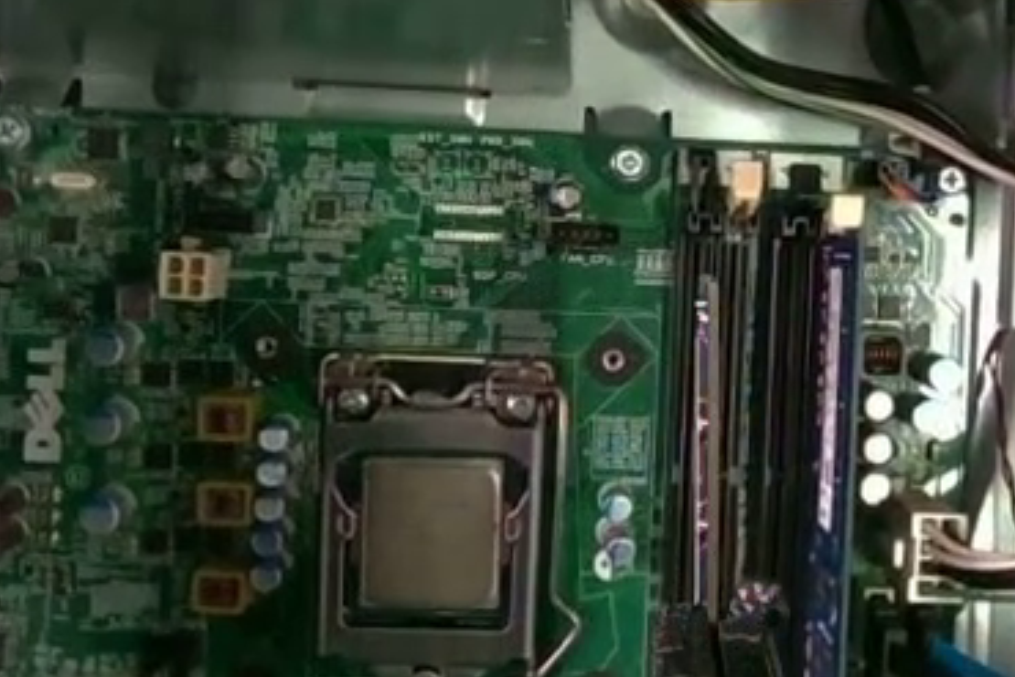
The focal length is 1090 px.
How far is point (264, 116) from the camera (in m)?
0.235
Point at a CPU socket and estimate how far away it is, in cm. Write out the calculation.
Location: (440, 445)
Endpoints: (441, 673), (444, 361)
Size in pixels = √((444 - 441)² + (673 - 361)²) = 312 px
True size ≈ 6.7 cm
Distance = focal length × true size / size in pixels = 1090 × 6.7 / 312 = 23.4 cm
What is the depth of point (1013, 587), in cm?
20.9
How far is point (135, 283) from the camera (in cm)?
23.0
